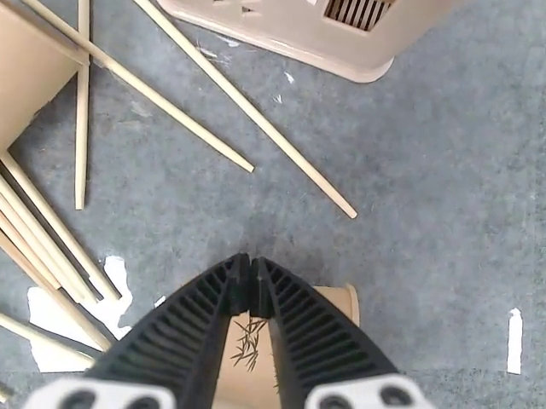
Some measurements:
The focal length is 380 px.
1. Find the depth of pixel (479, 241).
Its depth is about 0.243 meters.
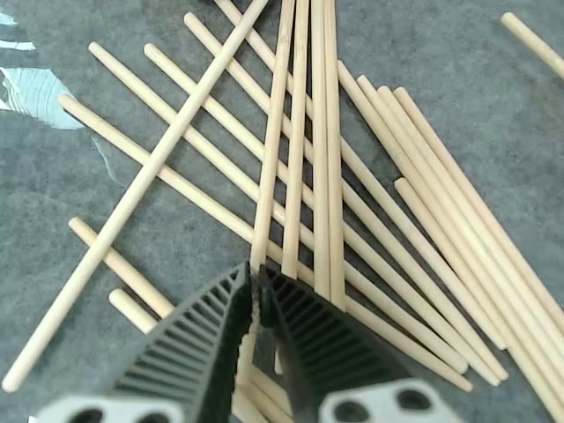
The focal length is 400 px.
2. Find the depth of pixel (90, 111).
Its depth is about 0.156 meters.
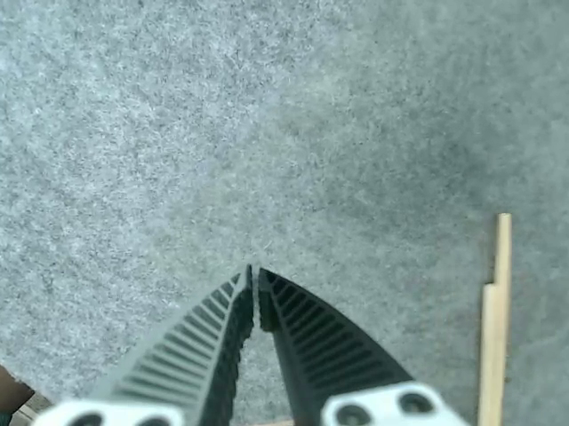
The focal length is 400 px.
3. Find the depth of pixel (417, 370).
Its depth is about 0.206 meters.
